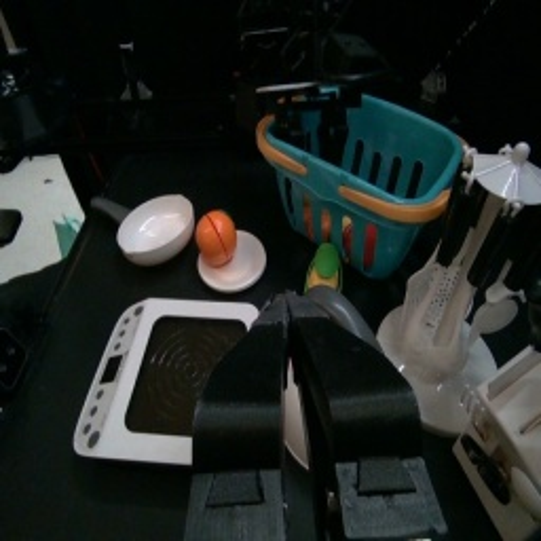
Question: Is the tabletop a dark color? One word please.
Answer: Yes

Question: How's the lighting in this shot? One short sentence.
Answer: It's dim, with the background mostly lost in black.

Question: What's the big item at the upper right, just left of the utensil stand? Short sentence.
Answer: It's a teal plastic basket with orange handles.

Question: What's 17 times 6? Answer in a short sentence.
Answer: 17 times 6 is 102.

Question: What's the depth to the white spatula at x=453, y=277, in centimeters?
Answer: Roughly 30.4 cm

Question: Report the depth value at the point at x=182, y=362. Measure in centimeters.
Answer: Roughly 41.3 cm

